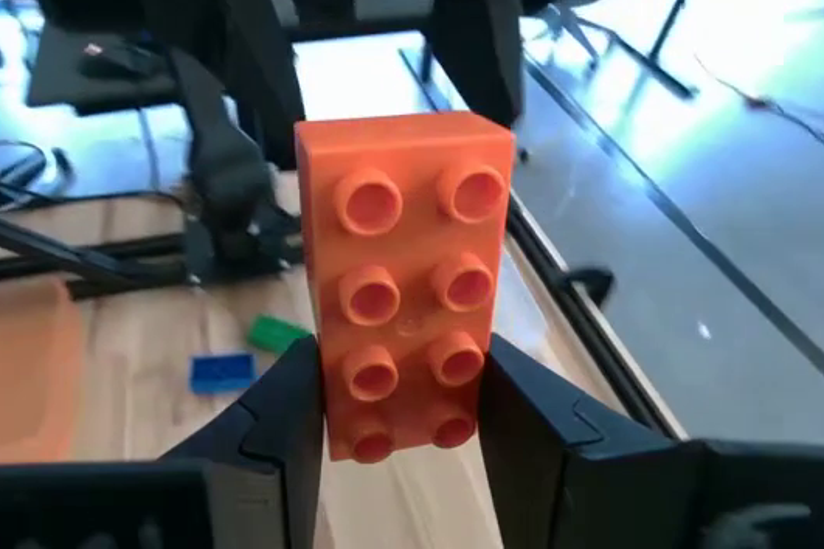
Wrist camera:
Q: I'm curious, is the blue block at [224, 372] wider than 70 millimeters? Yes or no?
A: No
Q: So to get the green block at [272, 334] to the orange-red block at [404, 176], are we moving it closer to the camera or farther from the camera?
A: closer
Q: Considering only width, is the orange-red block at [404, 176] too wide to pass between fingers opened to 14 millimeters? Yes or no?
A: Yes
